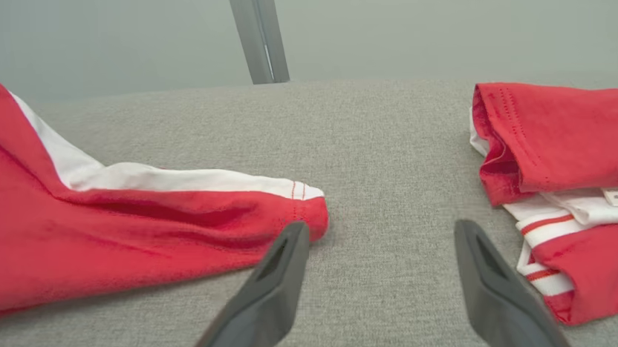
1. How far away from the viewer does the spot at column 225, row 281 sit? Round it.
about 19 centimetres
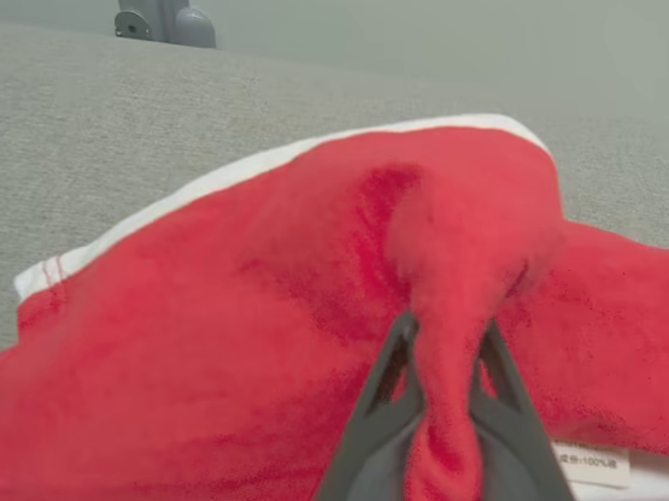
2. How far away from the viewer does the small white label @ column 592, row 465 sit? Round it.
about 17 centimetres
